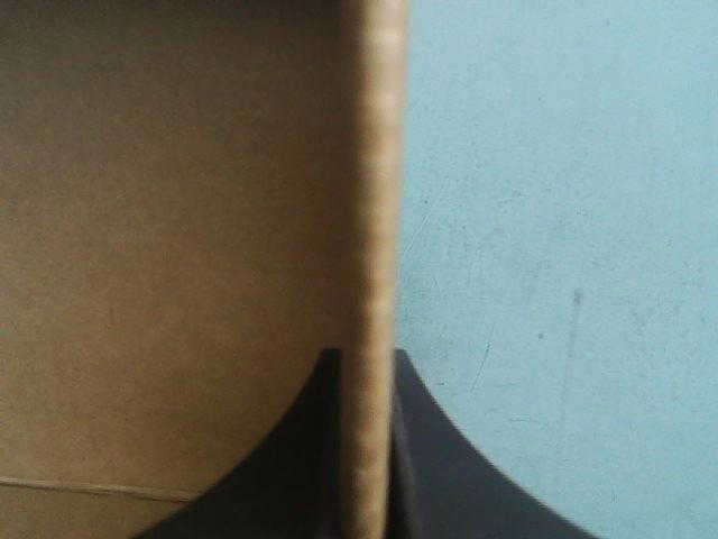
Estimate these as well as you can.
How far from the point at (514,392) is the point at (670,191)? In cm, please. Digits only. 19
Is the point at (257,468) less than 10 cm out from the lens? Yes.
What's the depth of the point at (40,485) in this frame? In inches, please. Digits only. 7
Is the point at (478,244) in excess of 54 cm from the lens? No.
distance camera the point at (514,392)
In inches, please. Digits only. 14
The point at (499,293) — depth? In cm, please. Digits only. 37
